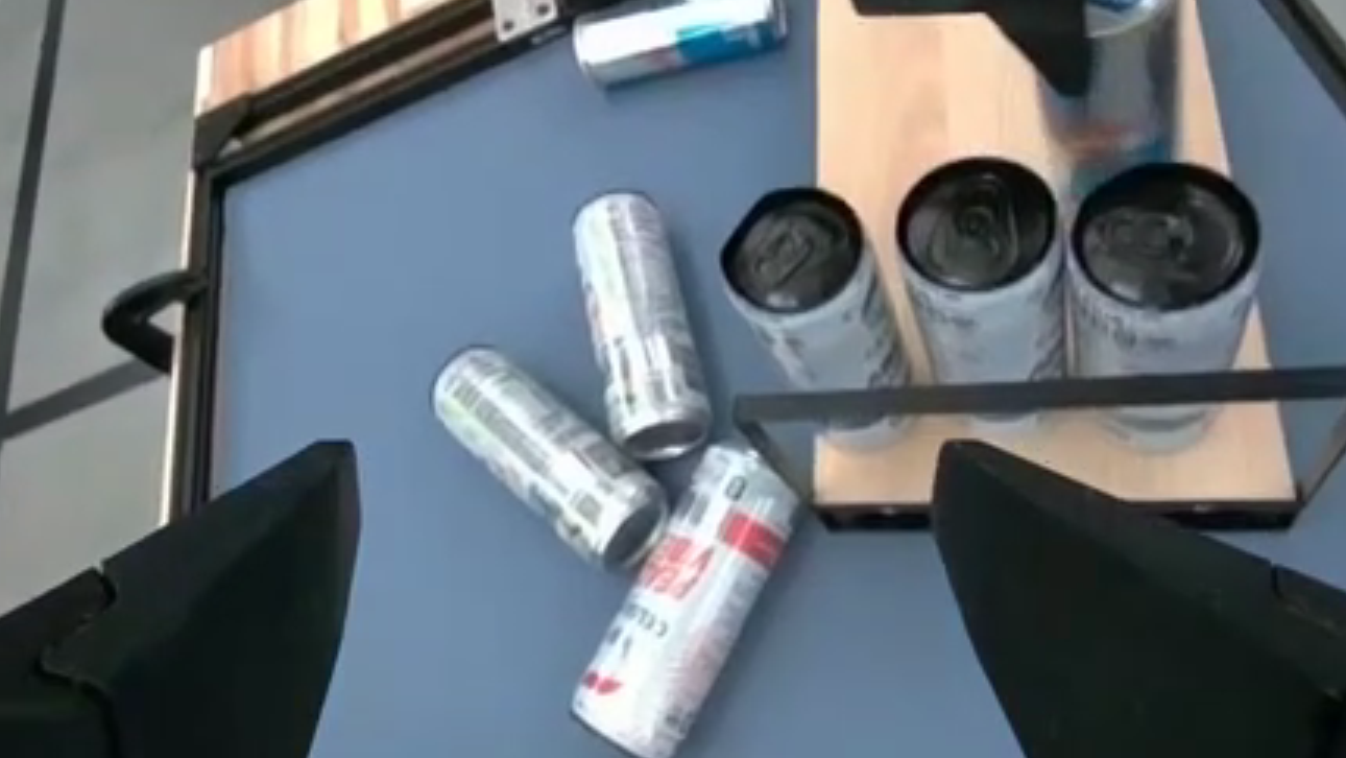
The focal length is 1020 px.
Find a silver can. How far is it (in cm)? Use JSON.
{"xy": [549, 455], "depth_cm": 56.0}
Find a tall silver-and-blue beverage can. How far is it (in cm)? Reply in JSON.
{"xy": [1112, 126], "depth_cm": 41.0}
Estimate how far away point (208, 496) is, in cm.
72.5
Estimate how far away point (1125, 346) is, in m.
0.345
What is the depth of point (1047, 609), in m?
0.085
